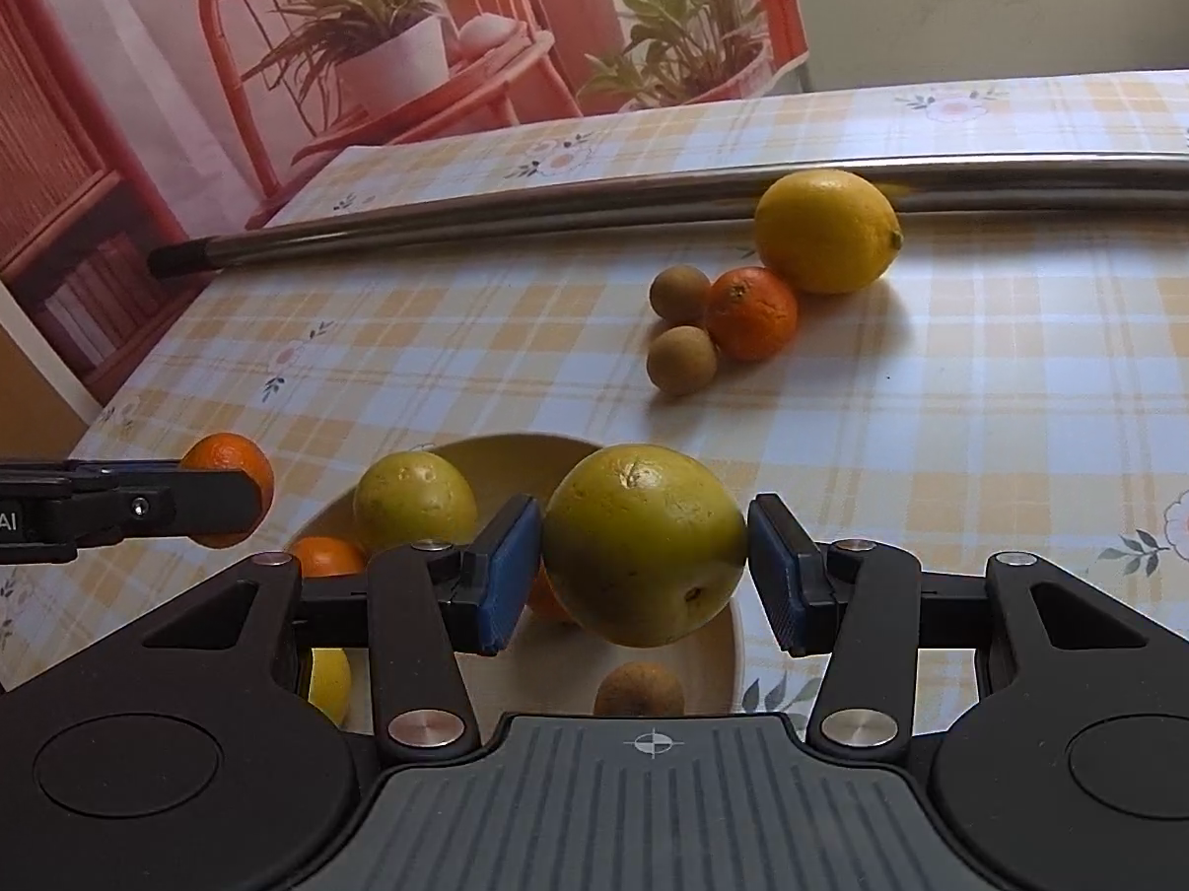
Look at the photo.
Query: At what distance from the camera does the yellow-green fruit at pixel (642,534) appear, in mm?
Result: 132
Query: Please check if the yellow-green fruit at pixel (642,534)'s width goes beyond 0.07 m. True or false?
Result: false
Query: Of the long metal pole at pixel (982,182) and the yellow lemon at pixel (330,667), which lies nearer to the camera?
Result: yellow lemon
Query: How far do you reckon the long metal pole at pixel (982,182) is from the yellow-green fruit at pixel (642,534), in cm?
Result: 26.4
